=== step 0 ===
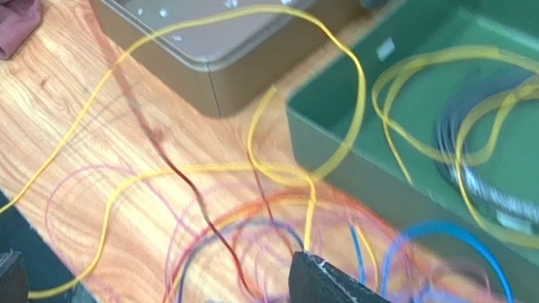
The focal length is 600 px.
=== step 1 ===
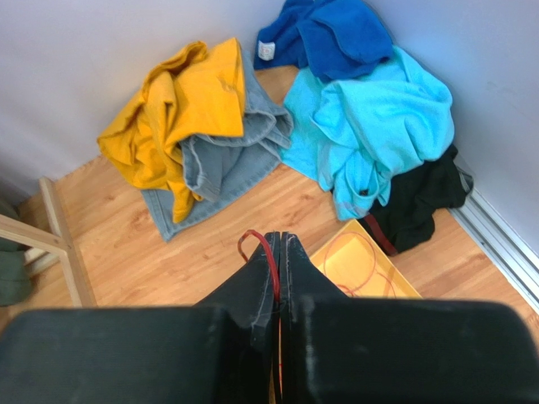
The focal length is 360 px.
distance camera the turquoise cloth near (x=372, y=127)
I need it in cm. 40.0 centimetres.
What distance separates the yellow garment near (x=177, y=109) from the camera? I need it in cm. 40.0 centimetres.
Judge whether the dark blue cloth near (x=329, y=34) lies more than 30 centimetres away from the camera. Yes.
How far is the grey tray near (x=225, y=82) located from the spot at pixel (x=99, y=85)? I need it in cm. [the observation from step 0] 13.0 centimetres.
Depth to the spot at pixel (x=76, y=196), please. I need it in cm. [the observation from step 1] 58.9 centimetres.
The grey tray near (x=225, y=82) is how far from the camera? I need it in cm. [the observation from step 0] 42.8 centimetres.
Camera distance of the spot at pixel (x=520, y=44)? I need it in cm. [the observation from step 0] 46.4 centimetres.
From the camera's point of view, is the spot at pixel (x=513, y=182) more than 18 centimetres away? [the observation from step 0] Yes.
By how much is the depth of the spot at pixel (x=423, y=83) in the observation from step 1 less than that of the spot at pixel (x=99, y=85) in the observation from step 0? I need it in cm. 7.5 centimetres.
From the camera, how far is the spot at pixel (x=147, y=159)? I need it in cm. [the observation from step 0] 44.1 centimetres.
